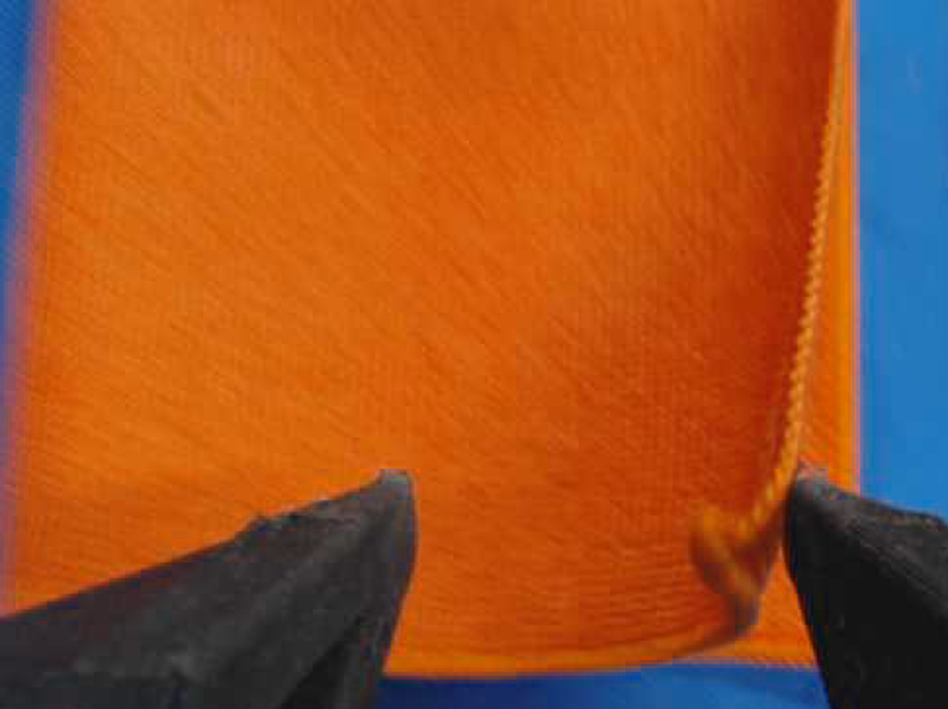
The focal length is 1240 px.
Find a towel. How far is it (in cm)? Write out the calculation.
Location: (440, 293)
Opposite edges: (16, 338), (855, 338)
Size in the image = 855 - 16 = 839 px
True size ≈ 14.3 cm
Depth = focal length · true size / size in the image = 1240 · 14.3 / 839 = 21.1 cm
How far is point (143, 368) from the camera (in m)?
0.208
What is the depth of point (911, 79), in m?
0.228
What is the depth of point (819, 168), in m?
0.211
